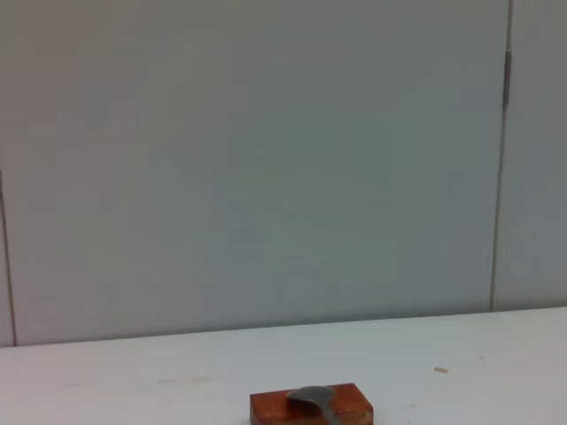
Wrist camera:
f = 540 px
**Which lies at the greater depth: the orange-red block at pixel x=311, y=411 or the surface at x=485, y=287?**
The surface at x=485, y=287 is further.

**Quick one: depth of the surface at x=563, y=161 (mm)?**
About 478 millimeters.

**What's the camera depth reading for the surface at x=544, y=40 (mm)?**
I'd estimate 450 millimeters.

